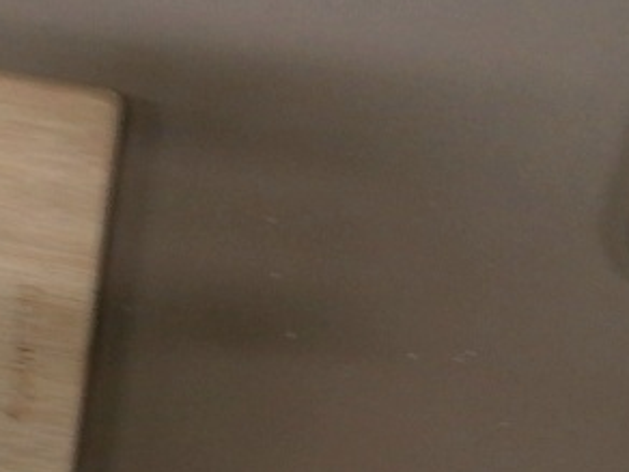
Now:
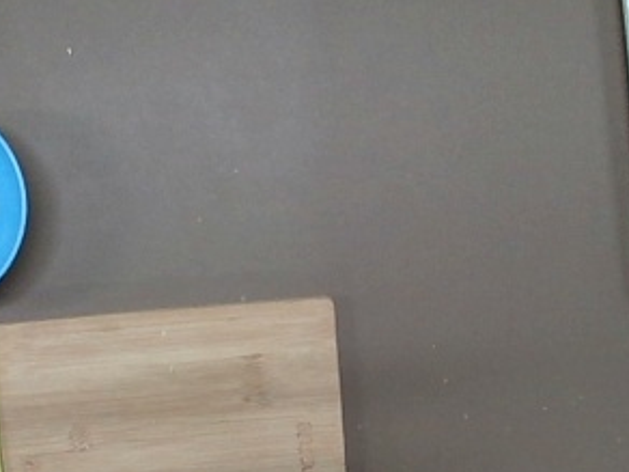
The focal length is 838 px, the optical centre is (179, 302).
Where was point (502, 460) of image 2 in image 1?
[325, 407]
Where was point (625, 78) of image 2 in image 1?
out of view
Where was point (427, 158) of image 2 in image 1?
out of view
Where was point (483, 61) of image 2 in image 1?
out of view
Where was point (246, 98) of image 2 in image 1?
out of view
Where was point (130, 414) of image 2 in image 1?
out of view
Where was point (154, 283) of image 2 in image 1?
out of view
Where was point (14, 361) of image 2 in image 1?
out of view
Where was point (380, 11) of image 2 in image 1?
out of view
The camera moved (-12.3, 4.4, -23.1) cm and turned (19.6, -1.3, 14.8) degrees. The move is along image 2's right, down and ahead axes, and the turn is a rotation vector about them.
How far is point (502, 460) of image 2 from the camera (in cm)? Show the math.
Same point in image 1: (325, 407)
Lens distortion: small
Corrected for the turn = (325, 407) rotated by (-19.6, 1.3, -14.8) degrees = (425, 671)
Parallax in y = 671 - 460 = 211 px
Pixels from centre = 671 - 302 = 369 px
Depth = (focal length * move down - pixels from centre * move ahead) / parallax = (838 * 4.4 - 369 * (-23.1)) / 211 = (3687.2 - (-8523.9)) / 211 = 12211.1 / 211 = 57.9 cm
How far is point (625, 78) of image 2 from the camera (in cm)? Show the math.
Same point in image 1: out of view, so can't triangulate
Estimated depth: about 56.1 cm
